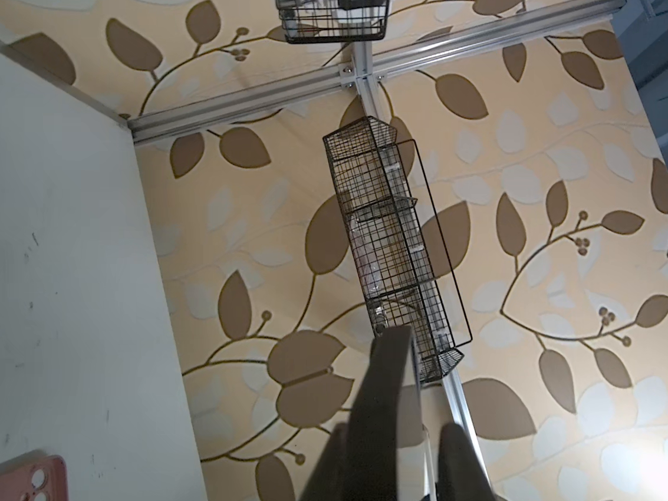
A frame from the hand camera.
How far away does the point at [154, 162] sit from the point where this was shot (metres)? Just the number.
0.781
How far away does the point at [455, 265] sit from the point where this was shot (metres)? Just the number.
0.695
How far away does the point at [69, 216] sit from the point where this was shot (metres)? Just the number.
0.526
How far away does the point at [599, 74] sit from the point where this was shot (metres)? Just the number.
0.696
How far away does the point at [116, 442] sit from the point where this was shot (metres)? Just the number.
0.506
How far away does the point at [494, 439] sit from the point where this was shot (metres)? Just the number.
0.666
